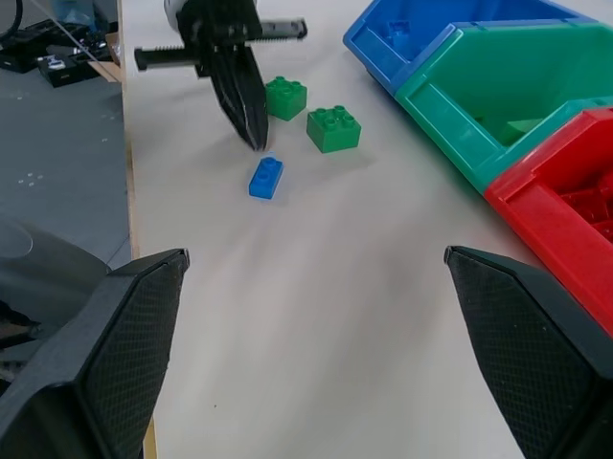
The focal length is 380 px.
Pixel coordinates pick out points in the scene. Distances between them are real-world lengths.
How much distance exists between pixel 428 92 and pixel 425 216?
100 millimetres

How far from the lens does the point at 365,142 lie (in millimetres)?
300

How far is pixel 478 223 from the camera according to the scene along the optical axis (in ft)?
0.789

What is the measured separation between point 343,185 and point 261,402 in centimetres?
15.3

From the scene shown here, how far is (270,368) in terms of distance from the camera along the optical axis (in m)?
0.171

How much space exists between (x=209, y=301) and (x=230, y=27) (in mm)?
169

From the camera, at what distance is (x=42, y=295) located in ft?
1.208

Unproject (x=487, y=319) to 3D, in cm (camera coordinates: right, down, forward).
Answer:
(4.1, 2.1, 8.3)

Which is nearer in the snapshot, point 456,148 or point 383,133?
point 456,148

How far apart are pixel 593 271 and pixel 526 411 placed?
5.87 inches

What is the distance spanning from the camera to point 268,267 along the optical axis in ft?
0.693

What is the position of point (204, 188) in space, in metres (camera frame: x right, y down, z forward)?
(-0.064, -0.026, 0.252)

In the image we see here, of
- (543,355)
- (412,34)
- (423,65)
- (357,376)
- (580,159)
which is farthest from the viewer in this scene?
(412,34)

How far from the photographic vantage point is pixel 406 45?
0.370 metres

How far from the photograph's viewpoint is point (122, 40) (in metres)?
0.407

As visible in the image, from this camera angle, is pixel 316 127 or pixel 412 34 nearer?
pixel 316 127

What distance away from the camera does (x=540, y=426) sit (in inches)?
2.58

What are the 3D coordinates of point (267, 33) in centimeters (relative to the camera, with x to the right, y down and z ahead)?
(-2.3, -13.0, 25.3)

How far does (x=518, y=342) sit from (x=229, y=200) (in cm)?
20.0

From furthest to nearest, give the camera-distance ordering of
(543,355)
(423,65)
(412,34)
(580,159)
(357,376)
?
(412,34) > (423,65) > (580,159) > (357,376) > (543,355)

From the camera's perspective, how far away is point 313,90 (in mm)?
352

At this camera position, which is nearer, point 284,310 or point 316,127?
point 284,310

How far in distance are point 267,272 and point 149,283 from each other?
0.133 m
